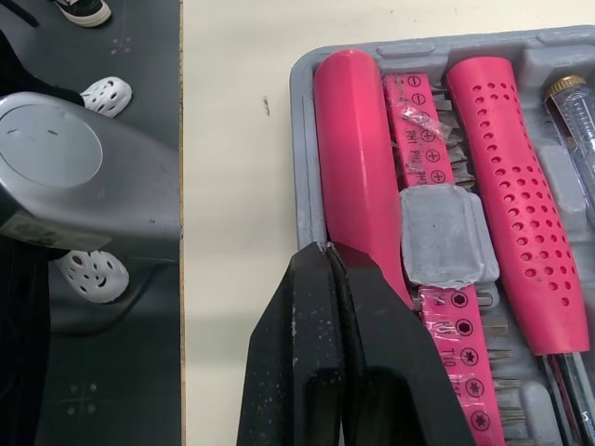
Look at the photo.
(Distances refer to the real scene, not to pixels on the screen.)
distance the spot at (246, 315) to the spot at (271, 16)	13.4 cm
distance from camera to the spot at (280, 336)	6.4 cm
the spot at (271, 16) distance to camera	16.7 cm
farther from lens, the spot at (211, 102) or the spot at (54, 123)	the spot at (54, 123)
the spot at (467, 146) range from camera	12.7 cm
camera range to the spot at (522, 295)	10.3 cm
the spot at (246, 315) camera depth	12.0 cm
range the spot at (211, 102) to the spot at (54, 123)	12.8 cm
